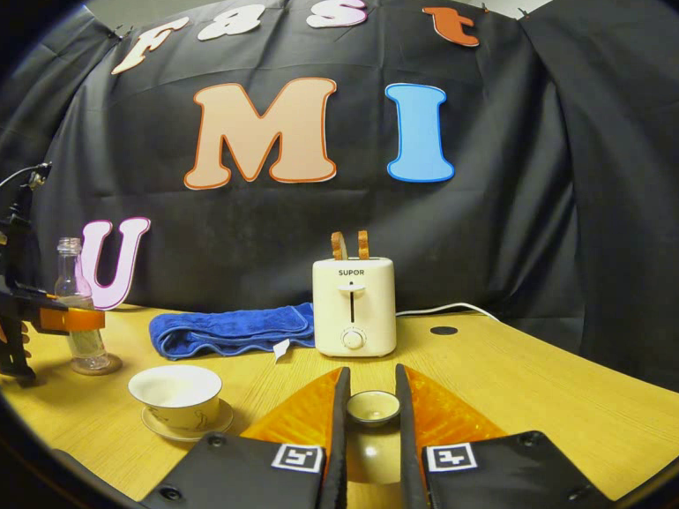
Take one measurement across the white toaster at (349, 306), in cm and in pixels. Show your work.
True size ≈ 12.8 cm
Edges: (313, 306), (394, 306)
Apparent size = 394 - 313 = 81 px
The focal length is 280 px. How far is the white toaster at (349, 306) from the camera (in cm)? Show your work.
Distance from the camera = focal length * true size / apparent size = 280 * 12.8 / 81 = 44.2 cm
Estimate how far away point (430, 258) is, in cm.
67.8
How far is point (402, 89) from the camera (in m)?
0.639
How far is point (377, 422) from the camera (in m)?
0.102
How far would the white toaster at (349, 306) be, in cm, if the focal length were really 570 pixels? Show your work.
Distance from the camera = focal length * true size / apparent size = 570 * 12.8 / 81 = 90.1 cm
